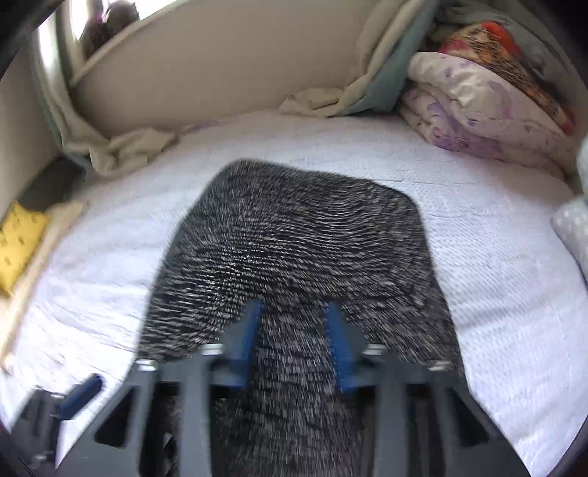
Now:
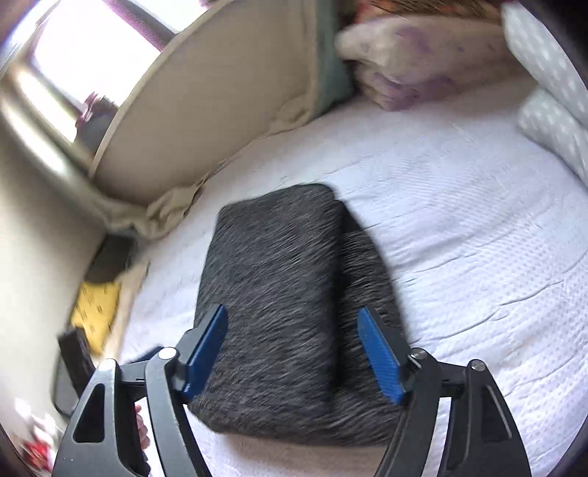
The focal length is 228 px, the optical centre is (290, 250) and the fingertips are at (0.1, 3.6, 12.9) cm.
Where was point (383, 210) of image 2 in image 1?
[438, 250]
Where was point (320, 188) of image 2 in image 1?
[389, 190]
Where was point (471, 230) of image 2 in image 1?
[516, 305]
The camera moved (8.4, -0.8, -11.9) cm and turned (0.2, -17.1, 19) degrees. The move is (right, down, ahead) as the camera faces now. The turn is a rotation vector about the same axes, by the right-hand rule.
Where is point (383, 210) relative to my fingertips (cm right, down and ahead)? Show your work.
Match in image 1: (438, 250)
Lens distortion: too large to triangulate
Depth by eye ≈ 27.7 cm
Right of the camera ≈ 12.2 cm
Down from the camera ≈ -5.3 cm
Offset = (right, down, depth) − fingertips = (12.2, -5.3, 27.7) − (0.1, 3.6, 12.9) = (12.1, -8.9, 14.8) cm
Between the fingers? no
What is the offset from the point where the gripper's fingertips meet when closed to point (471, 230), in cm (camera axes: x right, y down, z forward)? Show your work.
Match in image 1: (516, 305)
Lens distortion: too large to triangulate
Depth by eye ≈ 18.5 cm
Right of the camera ≈ 19.3 cm
Down from the camera ≈ -2.2 cm
Offset = (right, down, depth) − fingertips = (19.3, -2.2, 18.5) − (0.1, 3.6, 12.9) = (19.2, -5.8, 5.6) cm
Between the fingers? no
